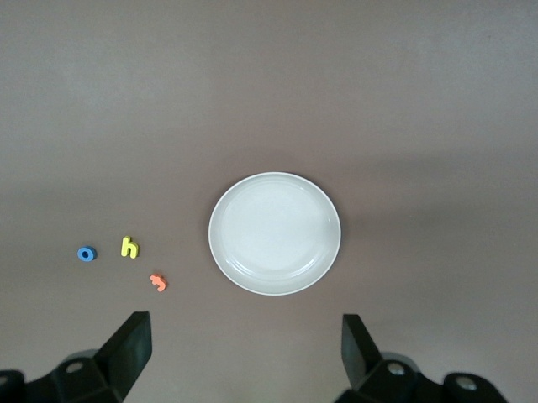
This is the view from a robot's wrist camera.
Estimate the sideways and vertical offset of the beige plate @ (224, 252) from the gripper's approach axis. left by 5.9 cm, down by 5.7 cm
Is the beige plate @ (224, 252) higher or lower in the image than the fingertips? higher
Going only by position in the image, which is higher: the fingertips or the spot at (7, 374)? the fingertips
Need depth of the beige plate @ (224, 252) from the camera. 50.8 cm
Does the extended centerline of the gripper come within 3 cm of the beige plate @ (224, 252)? no
